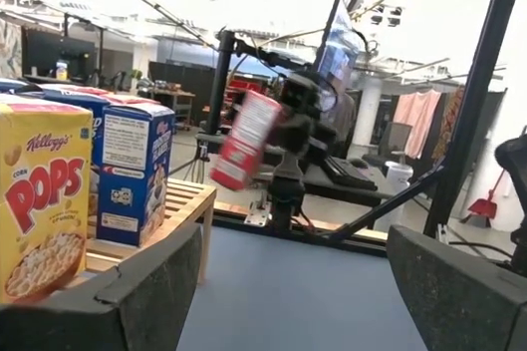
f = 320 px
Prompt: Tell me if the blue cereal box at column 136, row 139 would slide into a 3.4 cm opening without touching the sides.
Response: No.

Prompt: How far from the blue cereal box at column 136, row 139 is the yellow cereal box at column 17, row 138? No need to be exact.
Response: 11 cm.

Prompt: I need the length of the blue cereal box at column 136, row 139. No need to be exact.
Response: 12 cm.

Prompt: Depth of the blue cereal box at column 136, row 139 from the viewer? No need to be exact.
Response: 27 cm.

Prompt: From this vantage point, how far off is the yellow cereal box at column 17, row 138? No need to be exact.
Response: 16 cm.

